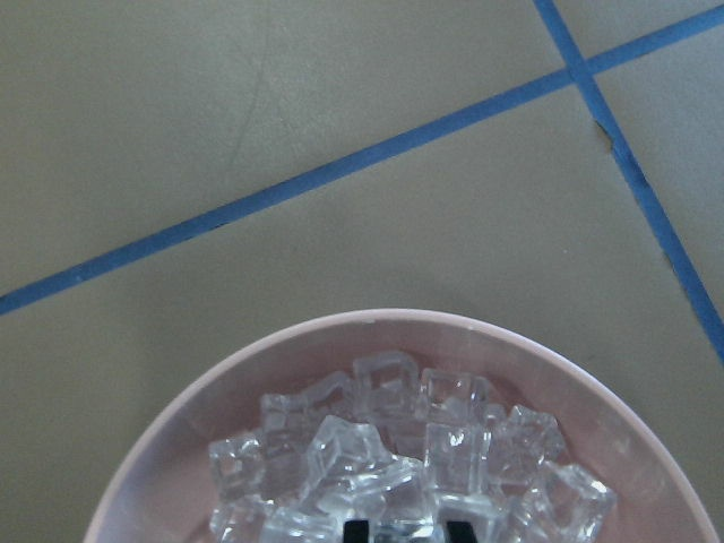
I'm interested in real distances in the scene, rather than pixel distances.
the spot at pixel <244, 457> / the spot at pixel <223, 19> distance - 23.9 centimeters
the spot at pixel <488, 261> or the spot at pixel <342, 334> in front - The spot at pixel <342, 334>
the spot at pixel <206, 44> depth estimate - 29.8 centimeters
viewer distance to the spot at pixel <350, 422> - 20.5 centimeters
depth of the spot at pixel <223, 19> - 30.0 centimeters
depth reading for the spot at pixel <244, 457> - 21.0 centimeters
